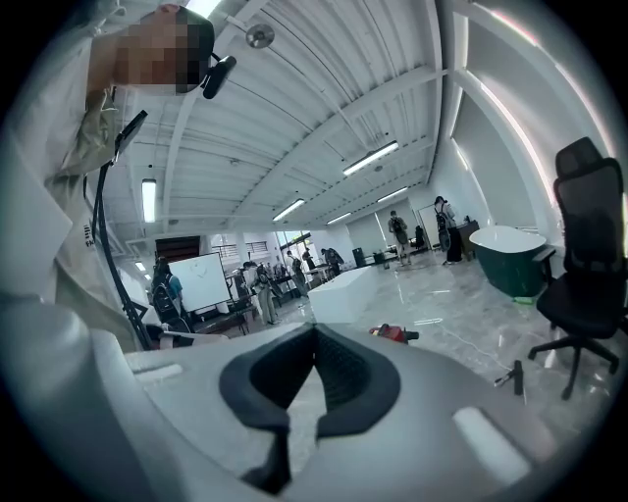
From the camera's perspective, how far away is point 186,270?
2.044m

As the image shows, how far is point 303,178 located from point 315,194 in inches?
40.82

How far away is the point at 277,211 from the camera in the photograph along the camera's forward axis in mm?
4387

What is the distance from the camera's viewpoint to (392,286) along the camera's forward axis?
9.836 feet

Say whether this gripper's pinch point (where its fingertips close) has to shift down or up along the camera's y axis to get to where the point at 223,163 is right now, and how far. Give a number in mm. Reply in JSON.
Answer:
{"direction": "up", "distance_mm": 1466}

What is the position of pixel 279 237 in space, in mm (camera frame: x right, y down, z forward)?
(-1393, -468, 5548)

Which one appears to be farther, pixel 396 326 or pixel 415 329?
pixel 415 329

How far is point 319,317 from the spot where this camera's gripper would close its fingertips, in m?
2.518

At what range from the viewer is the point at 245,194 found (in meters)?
3.057

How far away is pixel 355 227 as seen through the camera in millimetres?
5451

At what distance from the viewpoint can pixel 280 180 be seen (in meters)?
3.041

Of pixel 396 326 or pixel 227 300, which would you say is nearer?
pixel 396 326

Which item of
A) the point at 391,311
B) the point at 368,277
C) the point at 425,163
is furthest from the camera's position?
the point at 425,163

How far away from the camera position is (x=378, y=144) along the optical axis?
2585 millimetres

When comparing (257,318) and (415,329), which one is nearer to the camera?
(415,329)

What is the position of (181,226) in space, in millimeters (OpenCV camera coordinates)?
(-3371, -577, 2909)

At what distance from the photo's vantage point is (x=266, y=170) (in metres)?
2.542

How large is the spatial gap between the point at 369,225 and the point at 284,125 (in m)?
4.382

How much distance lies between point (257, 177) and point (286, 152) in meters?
0.803

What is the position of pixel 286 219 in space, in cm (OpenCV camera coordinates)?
(-99.4, -104.7, 487.1)

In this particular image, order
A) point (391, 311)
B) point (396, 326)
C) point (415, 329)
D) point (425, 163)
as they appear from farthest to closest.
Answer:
point (425, 163) > point (391, 311) > point (415, 329) > point (396, 326)

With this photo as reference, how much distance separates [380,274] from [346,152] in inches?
150.15

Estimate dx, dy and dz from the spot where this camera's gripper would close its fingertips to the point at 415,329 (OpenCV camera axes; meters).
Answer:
(1.082, 0.807, 1.174)

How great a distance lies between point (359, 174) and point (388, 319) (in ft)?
11.239

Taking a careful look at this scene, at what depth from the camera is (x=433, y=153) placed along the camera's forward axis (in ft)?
9.348

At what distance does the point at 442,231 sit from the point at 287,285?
187.54 inches

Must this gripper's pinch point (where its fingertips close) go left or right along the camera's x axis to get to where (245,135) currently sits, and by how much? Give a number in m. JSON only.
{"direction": "left", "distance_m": 0.972}
